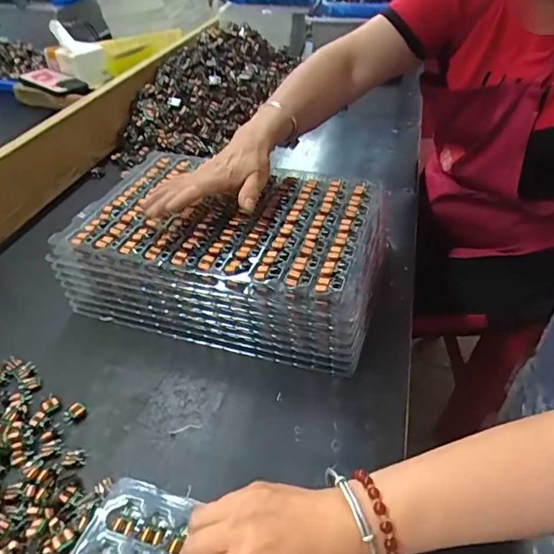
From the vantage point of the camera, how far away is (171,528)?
1.159 feet

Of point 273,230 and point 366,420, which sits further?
point 273,230

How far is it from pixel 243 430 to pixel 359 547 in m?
0.169

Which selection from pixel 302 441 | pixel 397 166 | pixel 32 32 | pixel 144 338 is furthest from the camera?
pixel 32 32

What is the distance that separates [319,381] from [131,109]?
2.274 feet

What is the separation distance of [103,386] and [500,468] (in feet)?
1.199

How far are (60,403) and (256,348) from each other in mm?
199

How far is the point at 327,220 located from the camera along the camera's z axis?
52.9cm

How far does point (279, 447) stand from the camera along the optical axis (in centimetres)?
42.3

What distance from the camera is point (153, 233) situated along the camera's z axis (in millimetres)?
519

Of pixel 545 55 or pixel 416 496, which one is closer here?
pixel 416 496

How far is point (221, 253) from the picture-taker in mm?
488

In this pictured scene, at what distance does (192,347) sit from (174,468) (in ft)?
0.461

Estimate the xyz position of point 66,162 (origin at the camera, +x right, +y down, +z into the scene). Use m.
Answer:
(-0.346, -0.188, 0.772)

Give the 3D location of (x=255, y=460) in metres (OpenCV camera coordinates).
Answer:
(-0.019, 0.163, 0.416)

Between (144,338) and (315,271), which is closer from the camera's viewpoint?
(315,271)

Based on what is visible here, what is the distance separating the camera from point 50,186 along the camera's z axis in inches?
29.51

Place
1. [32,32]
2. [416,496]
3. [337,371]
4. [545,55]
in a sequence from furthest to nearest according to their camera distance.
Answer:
1. [32,32]
2. [545,55]
3. [337,371]
4. [416,496]

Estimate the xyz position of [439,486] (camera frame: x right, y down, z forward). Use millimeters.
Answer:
(107, 138, 308)

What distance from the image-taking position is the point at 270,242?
0.502 meters

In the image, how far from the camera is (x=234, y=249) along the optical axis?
0.494m

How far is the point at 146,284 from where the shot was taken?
1.614 feet

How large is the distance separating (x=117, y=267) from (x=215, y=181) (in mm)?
137
